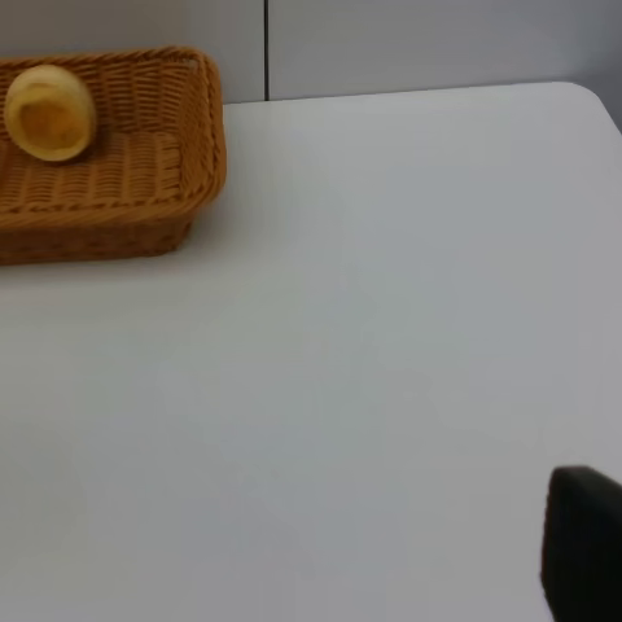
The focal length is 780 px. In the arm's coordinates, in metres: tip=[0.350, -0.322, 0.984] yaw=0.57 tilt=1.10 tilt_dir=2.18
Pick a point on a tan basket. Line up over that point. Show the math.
Tan basket: at (0, 220)
Going straight down, the gripper lands: below the image
Error right in the image ~ -0.150 m
Error up in the image ~ 0.299 m
Image right, in the arm's axes = (cos(yaw), sin(yaw)) = (cos(0.57), sin(0.57)) = (0.842, 0.540)
Image up, in the arm's axes = (-sin(yaw), cos(yaw)) = (-0.540, 0.842)
Move = error right * image right + error up * image up = -0.150 * (0.842, 0.540) + 0.299 * (-0.540, 0.842) = (-0.288, 0.171) m
New position = tip + move = (0.350, -0.322) + (-0.288, 0.171) = (0.062, -0.151) m
Distance to move = sqrt((-0.288)**2 + 0.171**2) = 0.335 m
Lined up to begin with (within 0.02 m)? 0.335 >= 0.02, so no
